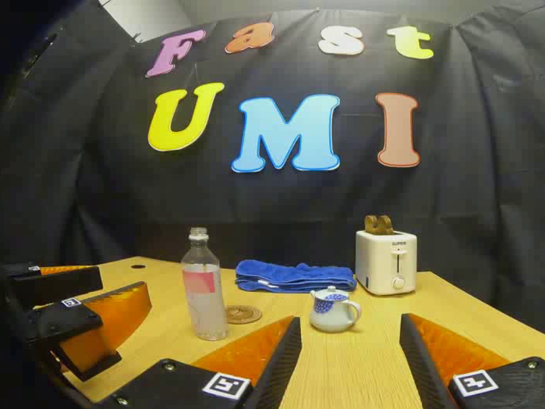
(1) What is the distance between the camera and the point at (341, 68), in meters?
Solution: 0.598 m.
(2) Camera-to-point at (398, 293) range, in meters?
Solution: 0.429 m.
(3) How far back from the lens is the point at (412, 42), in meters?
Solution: 0.561 m.
